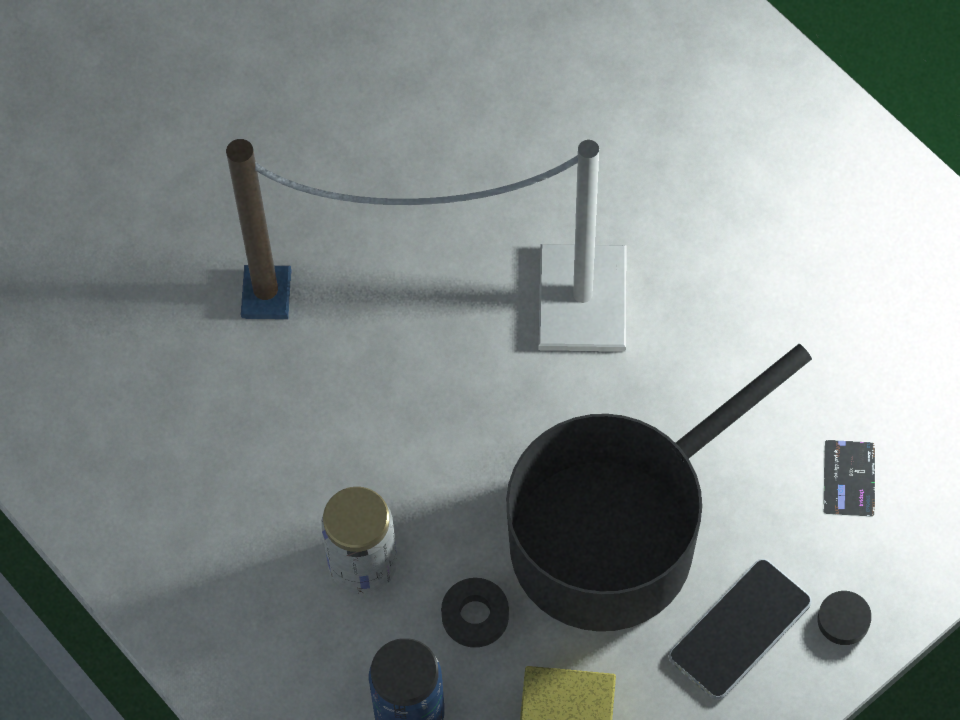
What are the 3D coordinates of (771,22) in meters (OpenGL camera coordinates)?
(0.338, 0.392, -3.160)

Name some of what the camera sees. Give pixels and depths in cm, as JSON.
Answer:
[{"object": "card", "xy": [849, 478], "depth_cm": 290.5}, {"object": "jar", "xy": [359, 540], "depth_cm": 274.4}]

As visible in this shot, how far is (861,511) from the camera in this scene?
2.89 metres

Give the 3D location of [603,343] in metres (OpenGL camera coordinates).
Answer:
(0.134, 0.018, -2.964)

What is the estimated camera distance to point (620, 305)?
2984 mm

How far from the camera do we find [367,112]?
311.5 cm

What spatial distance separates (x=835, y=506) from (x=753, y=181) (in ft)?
1.33

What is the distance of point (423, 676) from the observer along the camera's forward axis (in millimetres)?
2676

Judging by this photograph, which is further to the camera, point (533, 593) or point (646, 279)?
point (646, 279)

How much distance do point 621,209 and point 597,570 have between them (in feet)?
1.44

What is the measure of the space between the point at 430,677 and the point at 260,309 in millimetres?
520

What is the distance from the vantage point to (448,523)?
2.89 m

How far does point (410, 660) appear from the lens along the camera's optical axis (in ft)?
8.80

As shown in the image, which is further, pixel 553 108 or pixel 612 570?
pixel 553 108

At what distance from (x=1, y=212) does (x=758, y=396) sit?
88.9 cm

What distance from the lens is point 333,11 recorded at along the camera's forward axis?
10.421 ft

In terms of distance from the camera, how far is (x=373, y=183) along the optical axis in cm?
307.4
